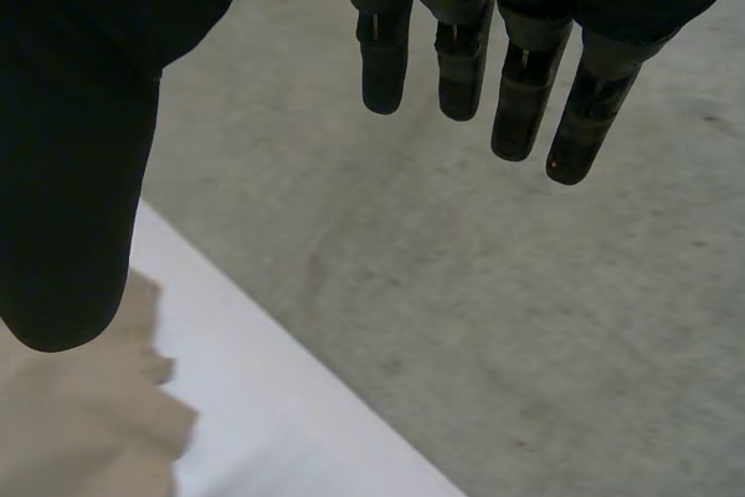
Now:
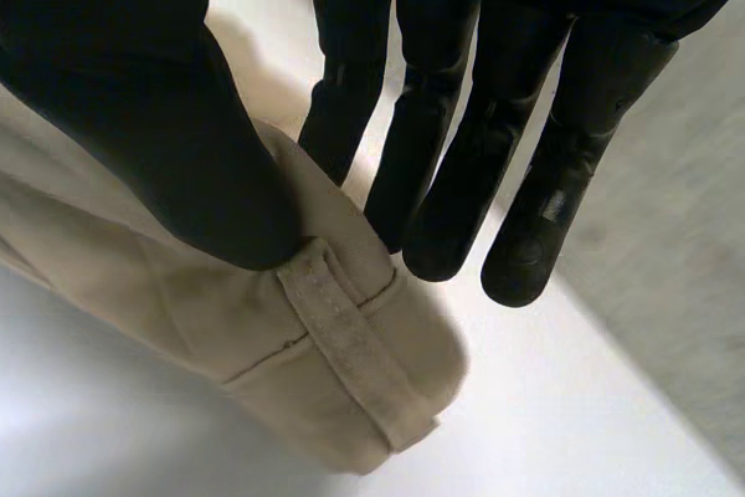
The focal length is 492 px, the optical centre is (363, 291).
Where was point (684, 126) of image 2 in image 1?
[444, 273]
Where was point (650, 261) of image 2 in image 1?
[441, 385]
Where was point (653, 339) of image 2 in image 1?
[457, 452]
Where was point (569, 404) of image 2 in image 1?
out of view
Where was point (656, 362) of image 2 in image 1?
[463, 471]
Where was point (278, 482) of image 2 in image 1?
out of view
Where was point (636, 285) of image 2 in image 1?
[435, 406]
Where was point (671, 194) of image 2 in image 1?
[445, 328]
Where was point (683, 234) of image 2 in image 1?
[461, 359]
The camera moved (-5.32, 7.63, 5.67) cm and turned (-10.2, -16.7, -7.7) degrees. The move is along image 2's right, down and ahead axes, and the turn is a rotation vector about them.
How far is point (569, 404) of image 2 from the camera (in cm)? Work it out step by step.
Match in image 1: out of view, so can't triangulate
Estimated depth ≈ 48.9 cm
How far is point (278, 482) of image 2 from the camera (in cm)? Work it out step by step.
Match in image 1: out of view, so can't triangulate
Estimated depth ≈ 29.9 cm
